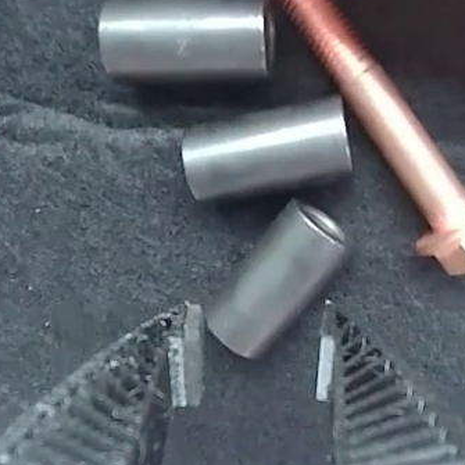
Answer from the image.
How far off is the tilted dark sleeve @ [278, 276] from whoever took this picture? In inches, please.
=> 5.5 inches
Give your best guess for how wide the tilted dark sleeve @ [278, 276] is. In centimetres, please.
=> 1.8 centimetres
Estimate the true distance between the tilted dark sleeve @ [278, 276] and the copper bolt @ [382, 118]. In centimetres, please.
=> 4.1 centimetres
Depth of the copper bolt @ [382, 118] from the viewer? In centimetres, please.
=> 13.6 centimetres
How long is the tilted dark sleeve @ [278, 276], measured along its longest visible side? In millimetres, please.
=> 39 millimetres
